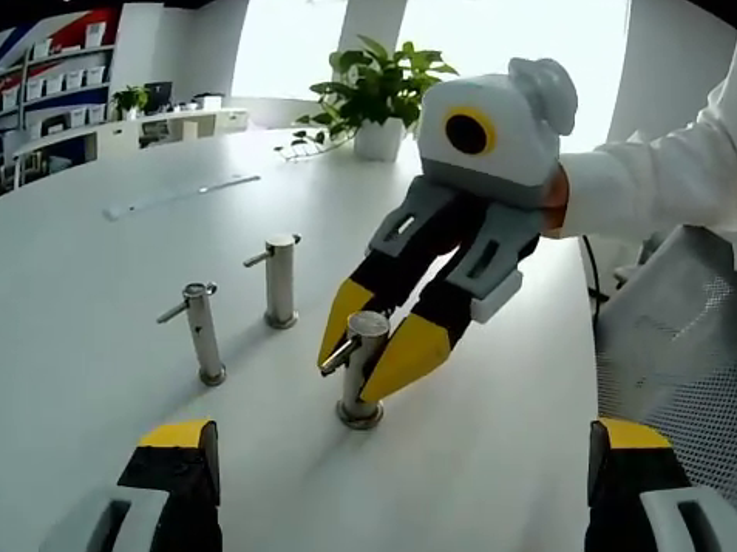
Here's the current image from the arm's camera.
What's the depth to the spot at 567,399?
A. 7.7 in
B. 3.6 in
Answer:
A. 7.7 in
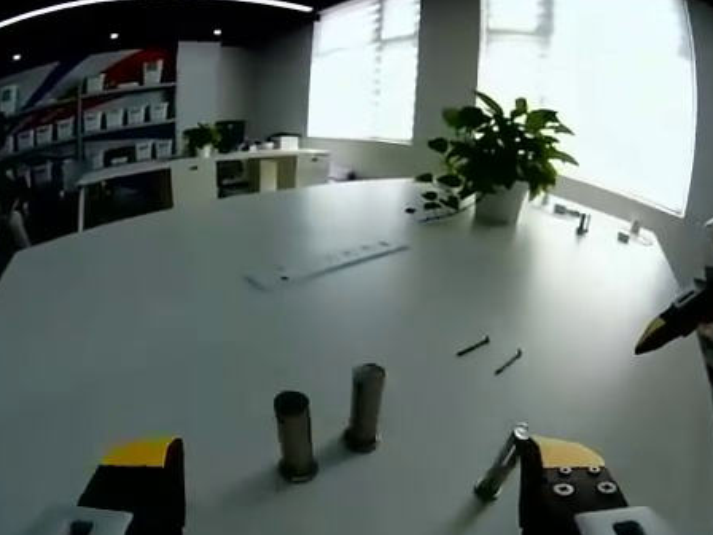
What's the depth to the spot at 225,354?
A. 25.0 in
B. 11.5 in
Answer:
B. 11.5 in
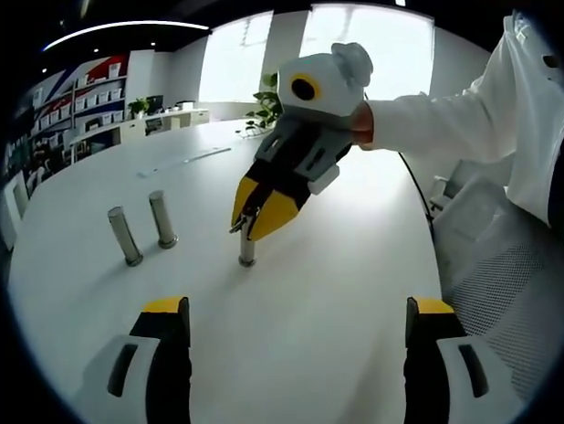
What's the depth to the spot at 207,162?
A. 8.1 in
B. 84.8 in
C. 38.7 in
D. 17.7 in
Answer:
D. 17.7 in
